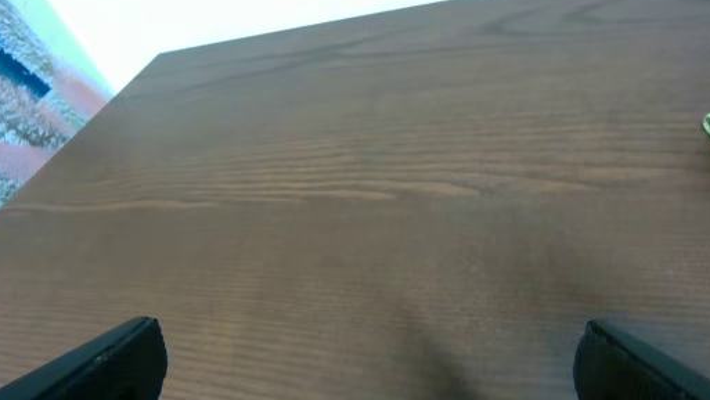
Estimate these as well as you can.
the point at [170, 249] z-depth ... 36 centimeters.
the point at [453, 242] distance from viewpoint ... 29 centimeters.
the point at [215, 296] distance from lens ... 31 centimeters.
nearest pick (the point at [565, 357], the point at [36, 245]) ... The point at [565, 357].
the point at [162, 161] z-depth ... 46 centimeters.
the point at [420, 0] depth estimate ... 57 centimeters.
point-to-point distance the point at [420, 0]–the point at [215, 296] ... 45 centimeters.
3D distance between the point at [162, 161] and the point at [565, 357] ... 40 centimeters.
